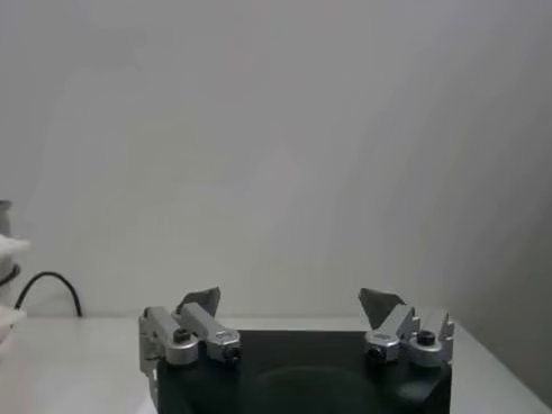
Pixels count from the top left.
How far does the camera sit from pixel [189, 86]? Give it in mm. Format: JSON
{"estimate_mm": 583}
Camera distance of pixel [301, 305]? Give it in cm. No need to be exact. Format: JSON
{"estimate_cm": 61}
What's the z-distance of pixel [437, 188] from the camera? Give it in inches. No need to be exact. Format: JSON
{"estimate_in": 22}
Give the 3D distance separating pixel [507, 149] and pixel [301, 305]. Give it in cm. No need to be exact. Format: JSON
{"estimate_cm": 40}
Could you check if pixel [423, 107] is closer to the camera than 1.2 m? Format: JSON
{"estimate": true}
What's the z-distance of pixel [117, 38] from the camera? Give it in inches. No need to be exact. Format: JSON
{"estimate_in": 23}
